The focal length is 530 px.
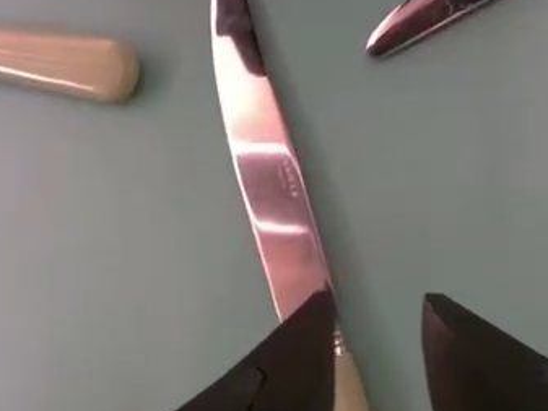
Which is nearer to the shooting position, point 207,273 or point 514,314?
point 514,314

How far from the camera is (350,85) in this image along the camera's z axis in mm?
150

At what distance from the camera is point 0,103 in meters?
0.177

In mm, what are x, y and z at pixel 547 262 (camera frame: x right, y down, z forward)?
(72, 15, 132)

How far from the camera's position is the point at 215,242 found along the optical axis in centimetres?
15.5

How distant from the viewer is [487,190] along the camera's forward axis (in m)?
0.137

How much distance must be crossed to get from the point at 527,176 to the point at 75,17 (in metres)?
0.144

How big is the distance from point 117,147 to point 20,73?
0.037 metres

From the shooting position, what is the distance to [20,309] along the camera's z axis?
16.7 centimetres

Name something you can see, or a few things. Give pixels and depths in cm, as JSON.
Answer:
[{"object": "knife", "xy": [270, 184], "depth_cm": 15.1}]

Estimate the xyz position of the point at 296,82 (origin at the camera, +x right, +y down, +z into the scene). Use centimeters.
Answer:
(0.7, -3.6, 15.4)

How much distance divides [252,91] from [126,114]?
0.040 metres

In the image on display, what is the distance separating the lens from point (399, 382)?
13.8 cm

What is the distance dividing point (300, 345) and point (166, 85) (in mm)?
109

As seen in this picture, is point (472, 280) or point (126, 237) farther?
point (126, 237)

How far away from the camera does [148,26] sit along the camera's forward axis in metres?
0.167

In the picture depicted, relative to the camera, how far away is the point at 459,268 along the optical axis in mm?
137
